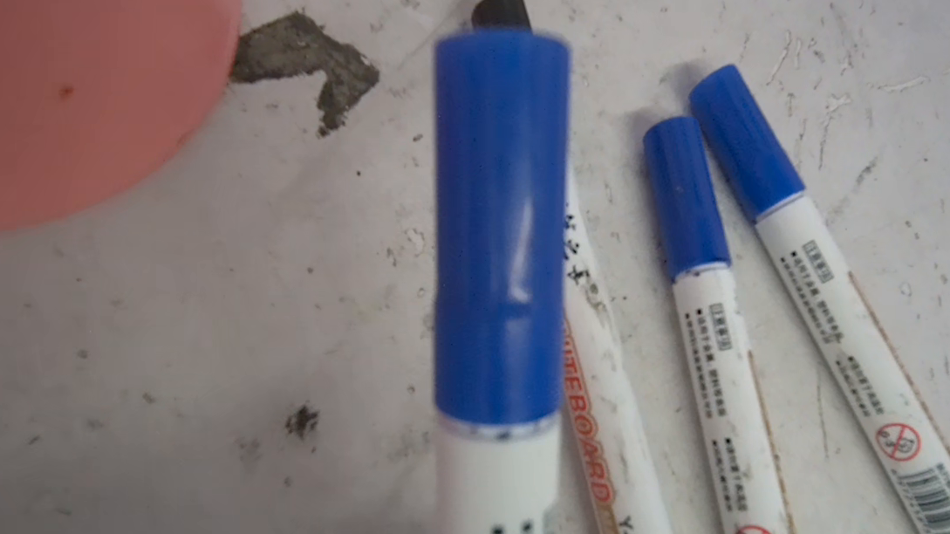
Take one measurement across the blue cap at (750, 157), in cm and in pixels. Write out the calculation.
True span ≈ 3.4 cm
Edges: (706, 76), (777, 205)
Span in the image = √((777 − 706)² + (205 − 76)²) = 147 px
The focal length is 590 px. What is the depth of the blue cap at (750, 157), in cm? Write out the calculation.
Depth = focal length × true span ÷ span in the image = 590 × 3.4 ÷ 147 = 13.6 cm
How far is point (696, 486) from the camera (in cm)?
13.2
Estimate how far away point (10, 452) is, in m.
0.101
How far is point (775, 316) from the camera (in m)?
0.146
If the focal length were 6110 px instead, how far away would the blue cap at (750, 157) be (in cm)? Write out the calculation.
Depth = focal length × true span ÷ span in the image = 6110 × 3.4 ÷ 147 = 141.3 cm
